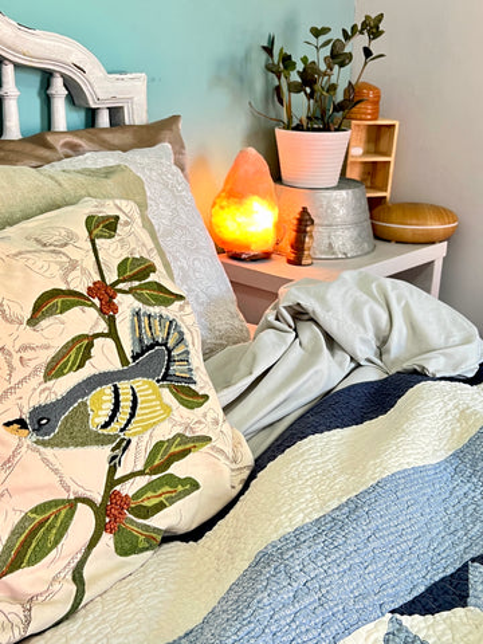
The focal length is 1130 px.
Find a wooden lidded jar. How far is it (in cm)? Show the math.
Pixel: (366, 103)
Edges: (362, 120), (369, 83)
Size in the image = √((369 − 362)² + (120 − 83)²) = 38 px
Actual size ≈ 8.9 cm
Distance = focal length × actual size ÷ size in the image = 1130 × 8.9 ÷ 38 = 264.7 cm
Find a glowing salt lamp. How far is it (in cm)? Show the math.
Pixel: (246, 208)
Edges: (243, 258), (250, 148)
Size in the image = √((250 − 243)² + (258 − 148)²) = 110 px
Actual size ≈ 23.5 cm
Distance = focal length × actual size ÷ size in the image = 1130 × 23.5 ÷ 110 = 241.4 cm
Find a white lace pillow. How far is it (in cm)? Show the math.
Pixel: (181, 240)
Edges: (128, 152), (238, 342)
Size in the image = √((238 − 128)² + (342 − 152)²) = 220 px
Actual size ≈ 38.9 cm
Distance = focal length × actual size ÷ size in the image = 1130 × 38.9 ÷ 220 = 199.8 cm
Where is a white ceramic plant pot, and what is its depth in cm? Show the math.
Pixel: (311, 157)
Edges: (279, 157), (344, 156)
Size in the image = √((344 − 279)² + (157 − 156)²) = 65 px
Actual size ≈ 14.3 cm
Distance = focal length × actual size ÷ size in the image = 1130 × 14.3 ÷ 65 = 248.6 cm
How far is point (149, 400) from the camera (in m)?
1.553
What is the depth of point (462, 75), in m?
2.738
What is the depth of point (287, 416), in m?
1.791
